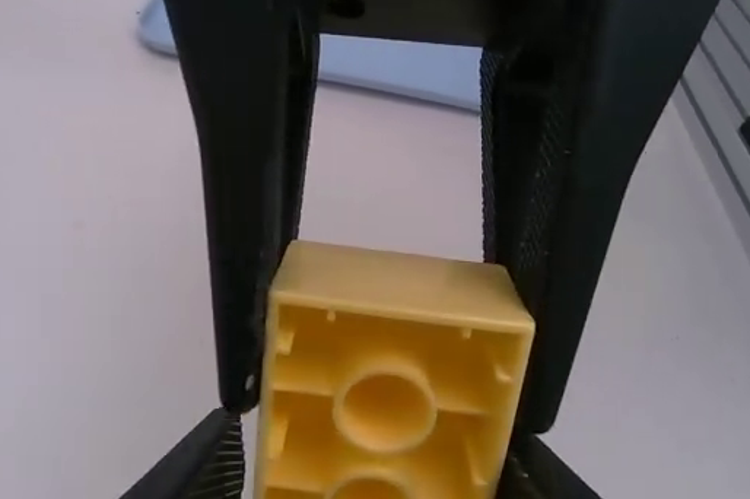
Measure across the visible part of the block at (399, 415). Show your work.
True size ≈ 3.2 cm
Opposite edges: (262, 405), (510, 424)
Size in pixels = √((510 - 262)² + (424 - 405)²) = 249 px
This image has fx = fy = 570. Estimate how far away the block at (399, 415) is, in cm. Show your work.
Distance = focal length × true size / size in pixels = 570 × 3.2 / 249 = 7.3 cm
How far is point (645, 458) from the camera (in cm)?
30.1
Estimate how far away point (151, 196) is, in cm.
36.7
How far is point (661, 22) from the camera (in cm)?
6.2
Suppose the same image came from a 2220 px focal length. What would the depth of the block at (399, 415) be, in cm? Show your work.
Distance = focal length × true size / size in pixels = 2220 × 3.2 / 249 = 28.5 cm
